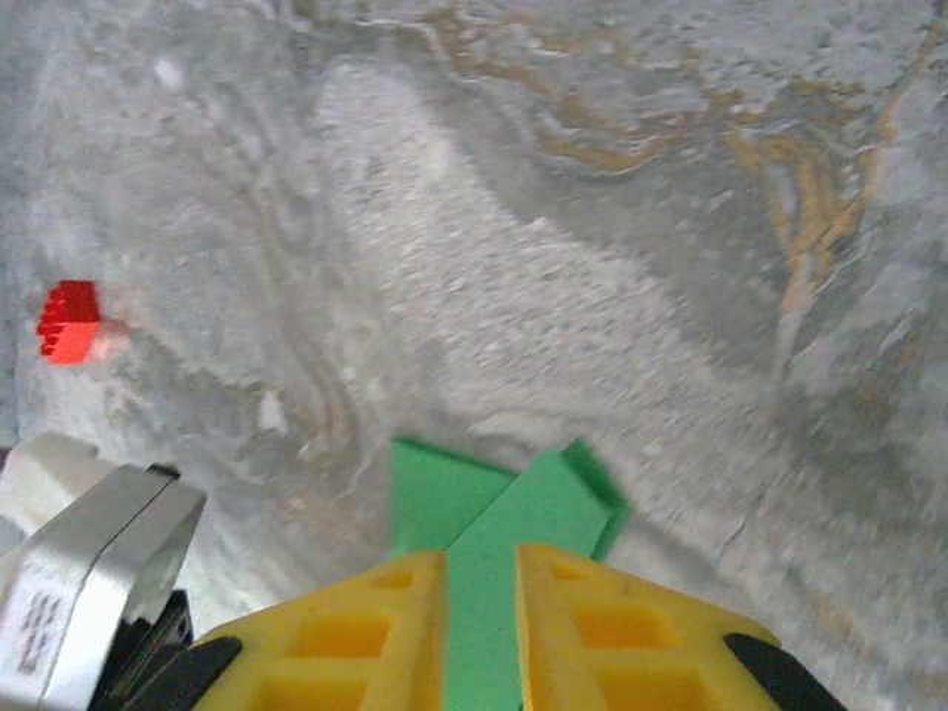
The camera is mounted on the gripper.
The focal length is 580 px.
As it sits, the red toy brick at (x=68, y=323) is two centimetres tall.
